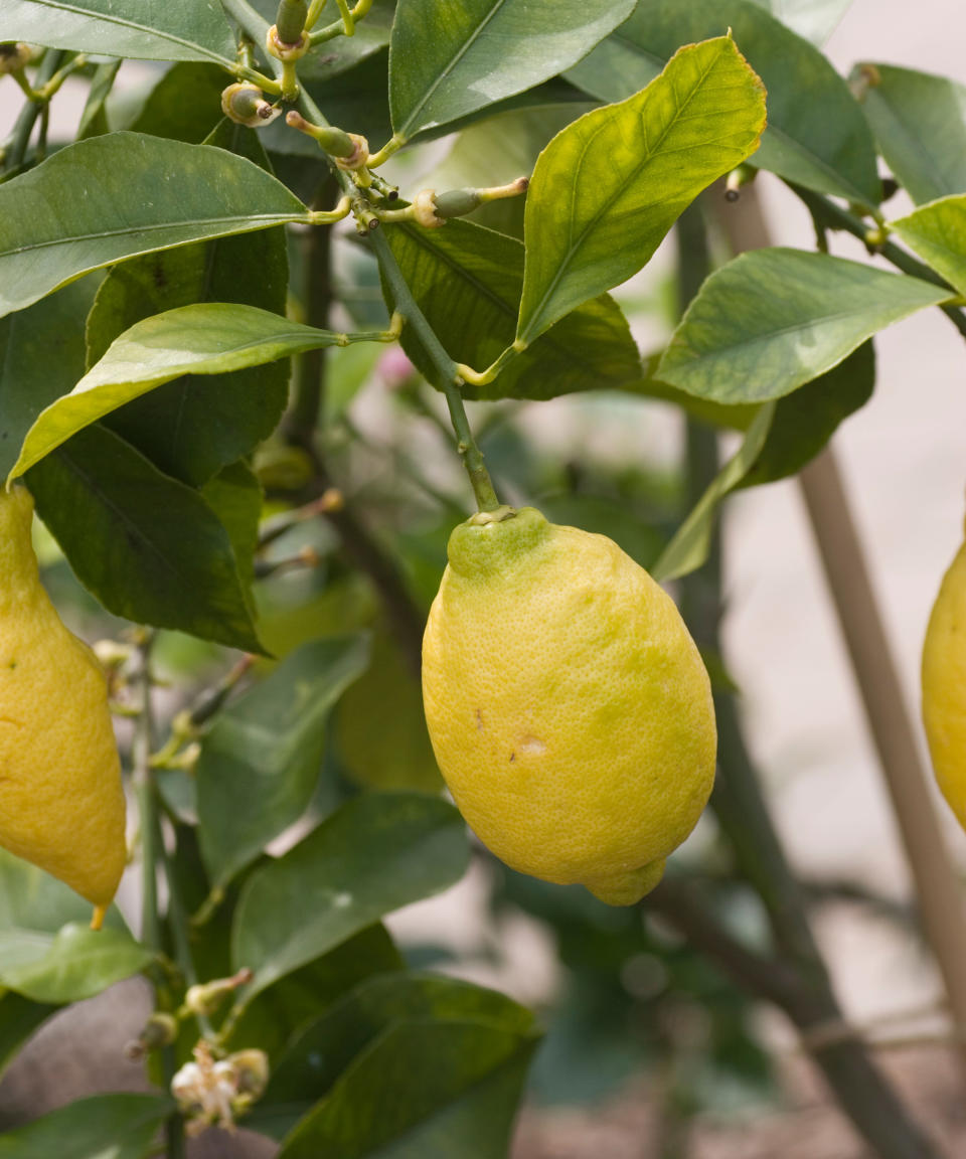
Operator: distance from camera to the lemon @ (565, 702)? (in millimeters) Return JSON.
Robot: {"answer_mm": 424}
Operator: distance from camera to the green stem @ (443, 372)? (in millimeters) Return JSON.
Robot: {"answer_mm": 437}
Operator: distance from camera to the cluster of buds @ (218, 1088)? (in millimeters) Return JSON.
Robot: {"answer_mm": 560}
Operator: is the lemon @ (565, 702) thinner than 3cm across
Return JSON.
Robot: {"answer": false}
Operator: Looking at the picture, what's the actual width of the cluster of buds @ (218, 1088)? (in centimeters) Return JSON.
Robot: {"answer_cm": 2.3}
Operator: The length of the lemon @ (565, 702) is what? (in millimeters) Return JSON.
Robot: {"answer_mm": 90}
